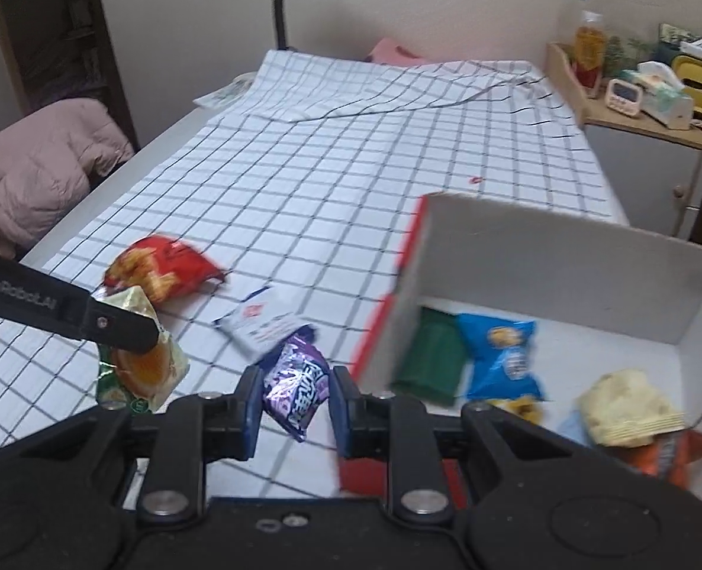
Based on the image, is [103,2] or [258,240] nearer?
[258,240]

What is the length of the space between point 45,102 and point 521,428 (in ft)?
12.379

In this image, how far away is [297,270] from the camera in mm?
447

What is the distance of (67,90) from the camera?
278.0 centimetres

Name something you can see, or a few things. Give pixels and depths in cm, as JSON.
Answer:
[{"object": "red box", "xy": [572, 255], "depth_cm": 33.2}, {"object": "purple snack packet", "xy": [296, 384], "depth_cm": 13.6}]

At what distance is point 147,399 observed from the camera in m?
0.197

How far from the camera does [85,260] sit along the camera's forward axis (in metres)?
0.475

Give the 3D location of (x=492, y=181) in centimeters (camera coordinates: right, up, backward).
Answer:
(19.4, 13.7, -56.7)

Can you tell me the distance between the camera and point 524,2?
2.748 feet

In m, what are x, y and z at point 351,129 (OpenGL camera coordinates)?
(0.005, 0.261, -0.711)

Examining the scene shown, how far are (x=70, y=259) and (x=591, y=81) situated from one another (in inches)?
38.46

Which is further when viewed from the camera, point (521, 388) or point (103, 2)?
point (103, 2)

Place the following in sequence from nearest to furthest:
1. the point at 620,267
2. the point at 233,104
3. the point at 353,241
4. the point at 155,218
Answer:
the point at 620,267, the point at 353,241, the point at 155,218, the point at 233,104

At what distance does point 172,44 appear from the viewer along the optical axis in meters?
1.073

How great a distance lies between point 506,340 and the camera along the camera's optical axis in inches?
12.47

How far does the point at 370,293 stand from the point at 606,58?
802 mm

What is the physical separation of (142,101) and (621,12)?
4.662 ft

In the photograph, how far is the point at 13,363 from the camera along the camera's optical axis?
1.158ft
